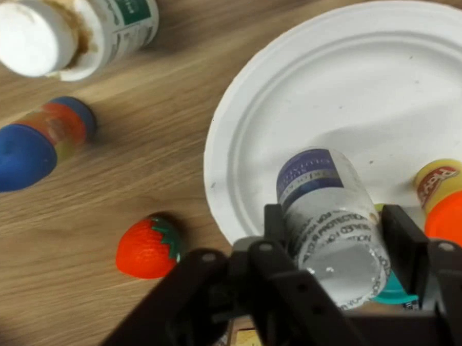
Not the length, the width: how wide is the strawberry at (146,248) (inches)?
About 1.7 in, judging by the image.
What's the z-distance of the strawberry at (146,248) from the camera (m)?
Its depth is about 0.264 m.
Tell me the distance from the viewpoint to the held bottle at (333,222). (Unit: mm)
145 mm or so.
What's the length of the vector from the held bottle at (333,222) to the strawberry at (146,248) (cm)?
That's roughly 16.5 cm.
